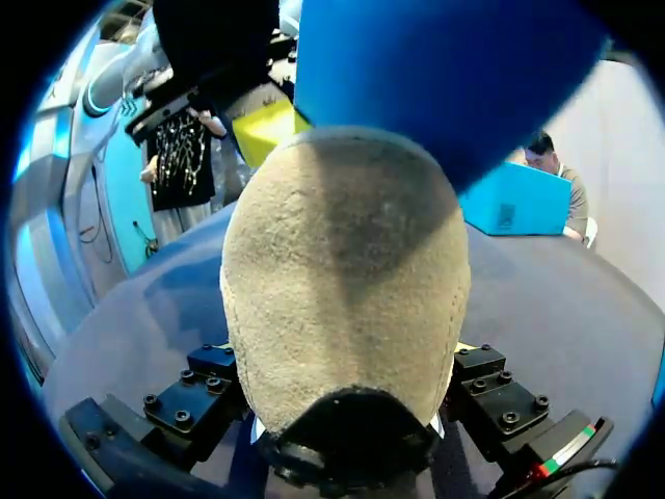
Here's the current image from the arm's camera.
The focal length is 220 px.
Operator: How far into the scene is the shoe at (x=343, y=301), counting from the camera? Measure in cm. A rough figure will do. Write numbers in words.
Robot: five centimetres
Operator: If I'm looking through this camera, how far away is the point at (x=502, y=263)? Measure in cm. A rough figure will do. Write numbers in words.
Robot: twenty-five centimetres
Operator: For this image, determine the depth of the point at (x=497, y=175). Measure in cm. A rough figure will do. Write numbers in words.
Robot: thirty centimetres
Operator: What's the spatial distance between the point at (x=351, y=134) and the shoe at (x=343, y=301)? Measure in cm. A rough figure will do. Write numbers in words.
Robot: four centimetres
